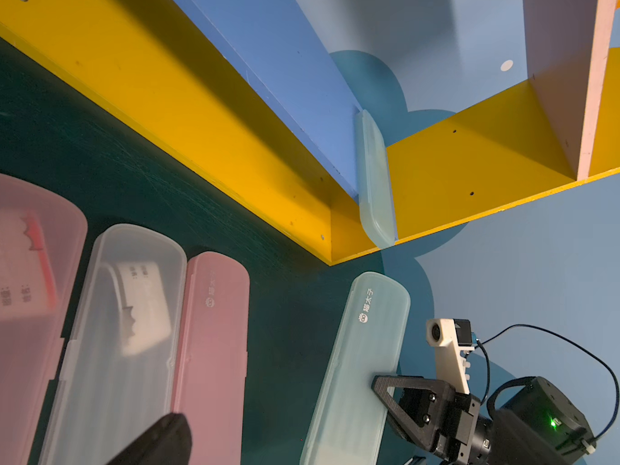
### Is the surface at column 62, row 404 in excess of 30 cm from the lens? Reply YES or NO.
NO

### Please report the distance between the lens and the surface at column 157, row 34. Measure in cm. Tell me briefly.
37.6 cm from the camera.

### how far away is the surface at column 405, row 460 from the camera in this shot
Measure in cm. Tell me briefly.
Somewhere near 61.7 cm.

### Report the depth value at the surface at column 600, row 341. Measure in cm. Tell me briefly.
About 55.4 cm from the camera.

